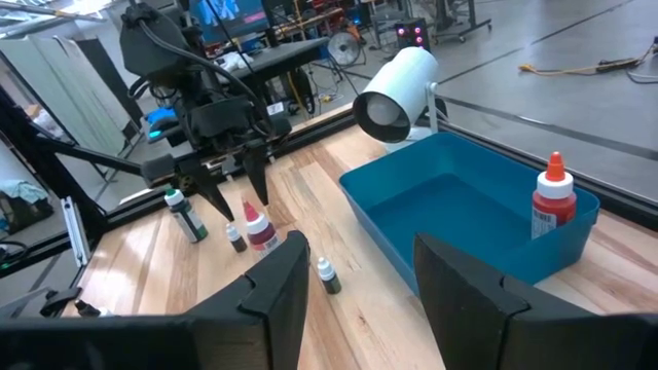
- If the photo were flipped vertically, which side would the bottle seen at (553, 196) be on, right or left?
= right
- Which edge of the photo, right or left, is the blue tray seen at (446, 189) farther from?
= left
